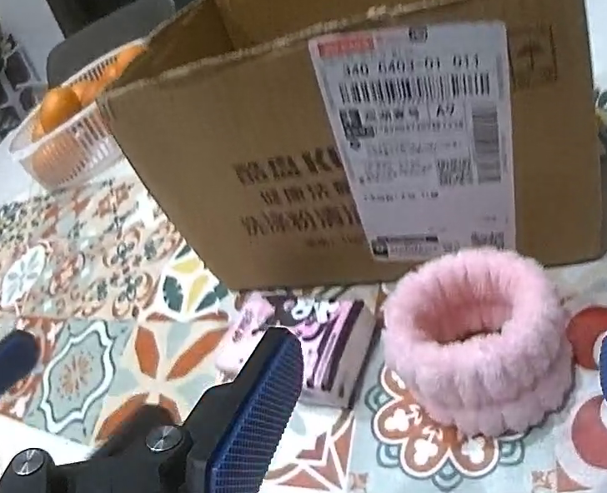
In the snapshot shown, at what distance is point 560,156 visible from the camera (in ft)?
0.620

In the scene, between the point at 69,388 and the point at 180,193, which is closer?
the point at 180,193

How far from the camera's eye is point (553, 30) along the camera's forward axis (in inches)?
5.94

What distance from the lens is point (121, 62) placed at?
636mm

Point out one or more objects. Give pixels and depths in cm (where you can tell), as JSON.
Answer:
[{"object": "open cardboard box", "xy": [376, 139], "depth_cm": 20.9}, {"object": "fluffy pink ring-shaped headband", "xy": [478, 341]}]

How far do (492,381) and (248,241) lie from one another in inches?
6.18

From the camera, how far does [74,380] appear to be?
1.140ft

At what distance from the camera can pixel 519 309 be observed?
0.182 m

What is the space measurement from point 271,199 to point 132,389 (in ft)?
0.544

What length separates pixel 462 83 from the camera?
178mm

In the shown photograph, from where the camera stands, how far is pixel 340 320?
0.247 metres

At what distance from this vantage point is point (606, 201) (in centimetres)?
25.4

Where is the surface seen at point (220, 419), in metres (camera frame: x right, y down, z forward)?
(-0.017, 0.032, 0.092)

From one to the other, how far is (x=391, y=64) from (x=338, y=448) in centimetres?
17.1

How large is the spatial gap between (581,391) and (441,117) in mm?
133

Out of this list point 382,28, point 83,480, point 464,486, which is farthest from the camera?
point 464,486

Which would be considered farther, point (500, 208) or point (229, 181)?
point (229, 181)

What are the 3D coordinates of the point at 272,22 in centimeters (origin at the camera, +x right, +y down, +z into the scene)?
(-2.8, -15.3, 33.6)
